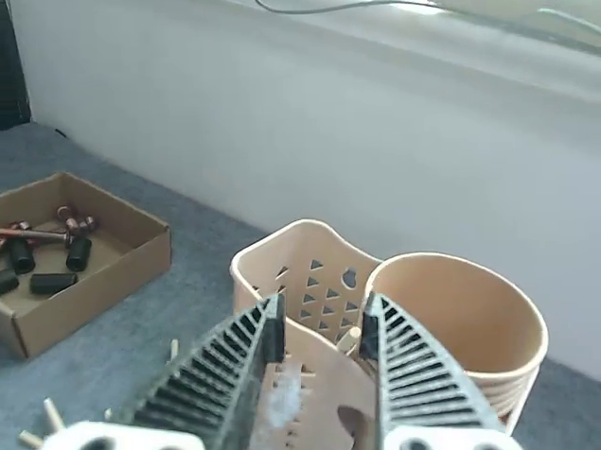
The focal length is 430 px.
I want to know how far the surface at <266, 309> is from the surface at <319, 133>. Measure in centimeters.
33.1 centimetres

Give me the depth of the basket at <301, 273>. Measure in centimeters.
28.3 centimetres

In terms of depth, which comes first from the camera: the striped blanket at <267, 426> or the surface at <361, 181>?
can't see any striped blanket

